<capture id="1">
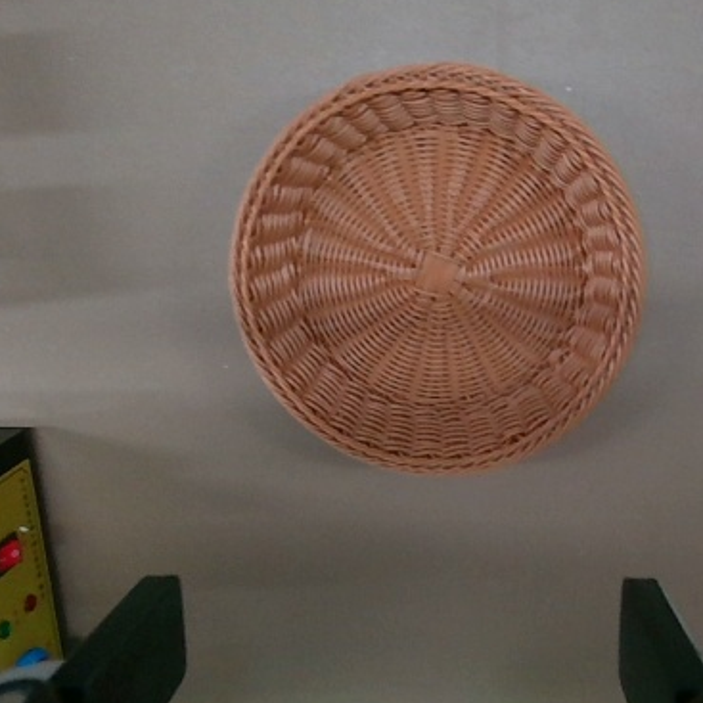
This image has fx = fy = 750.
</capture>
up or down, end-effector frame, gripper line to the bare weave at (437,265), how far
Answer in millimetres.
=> Should be 49 millimeters up.
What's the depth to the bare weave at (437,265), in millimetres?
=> It's about 570 millimeters away.
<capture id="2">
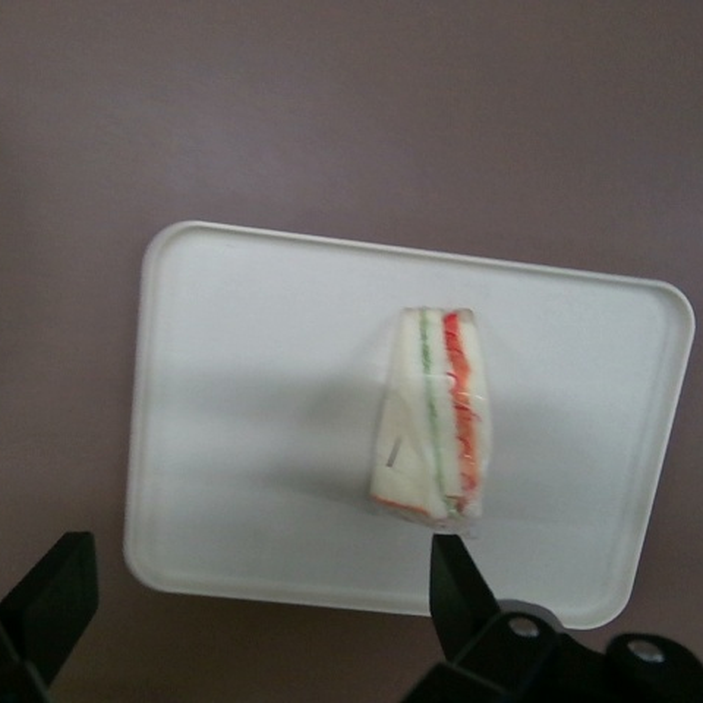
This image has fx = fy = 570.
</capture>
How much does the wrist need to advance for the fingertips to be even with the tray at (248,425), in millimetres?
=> The tray at (248,425): 236 millimeters.
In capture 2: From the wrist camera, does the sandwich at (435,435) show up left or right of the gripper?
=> It's right for the sandwich at (435,435).
